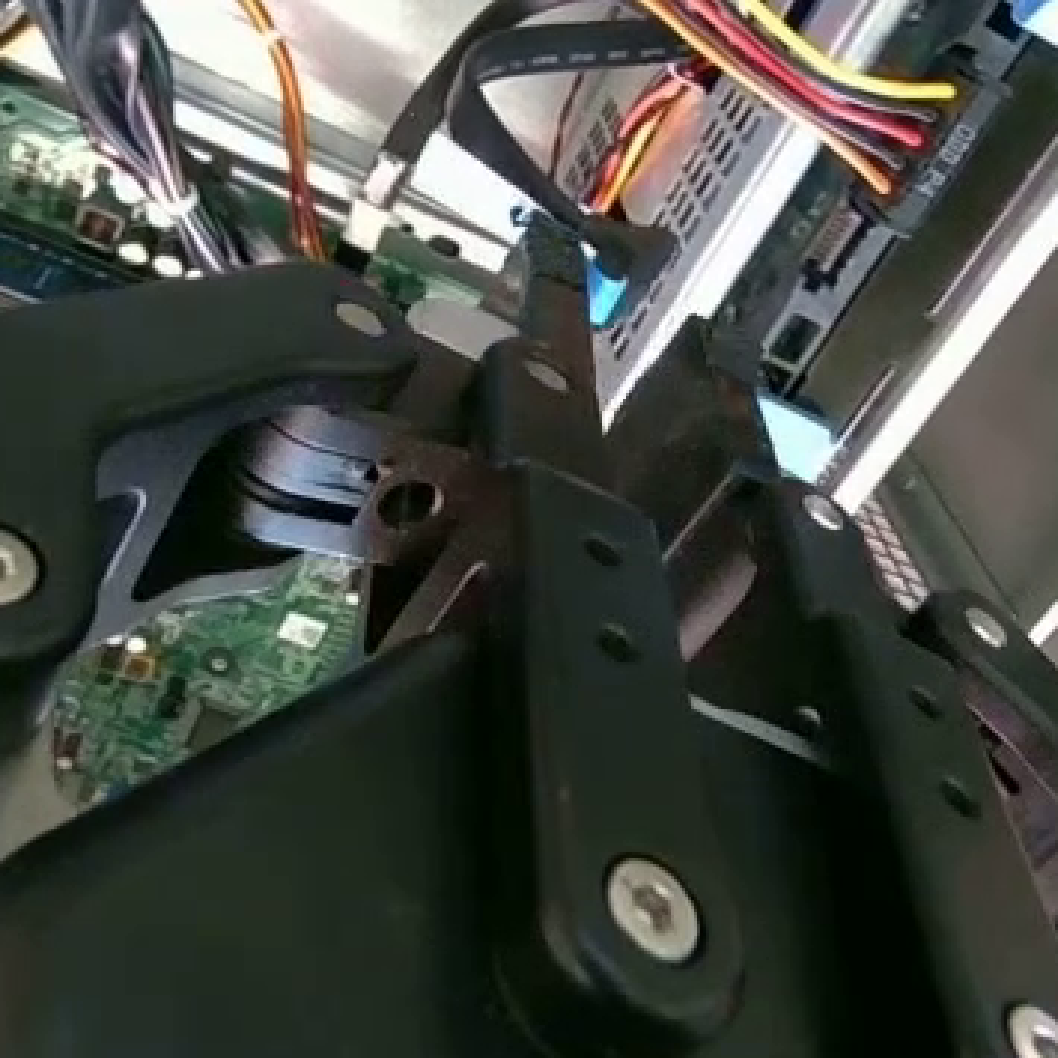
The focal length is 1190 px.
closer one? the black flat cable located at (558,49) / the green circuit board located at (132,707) The black flat cable
